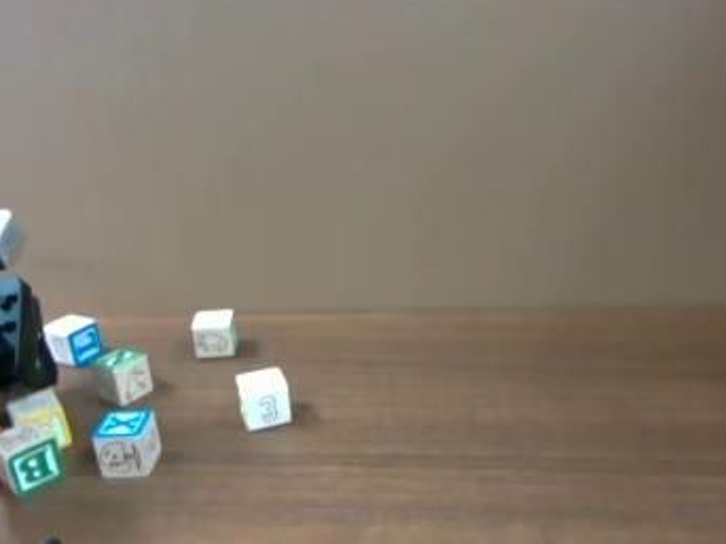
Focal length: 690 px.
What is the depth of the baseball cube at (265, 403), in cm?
47.2
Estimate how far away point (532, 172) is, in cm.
58.7
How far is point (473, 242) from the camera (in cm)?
61.5
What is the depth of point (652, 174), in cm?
58.6
